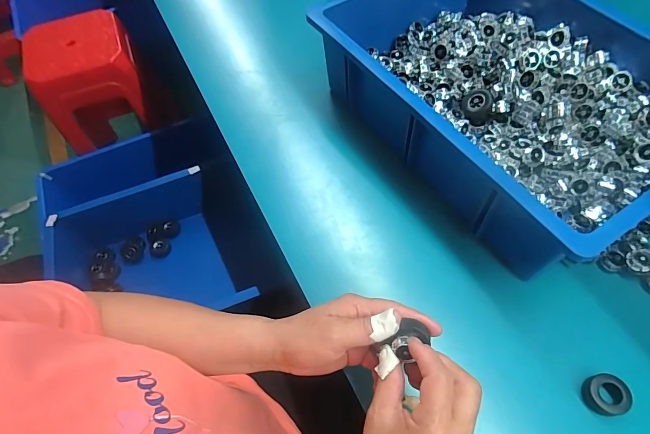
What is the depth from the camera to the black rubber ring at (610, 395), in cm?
34.6
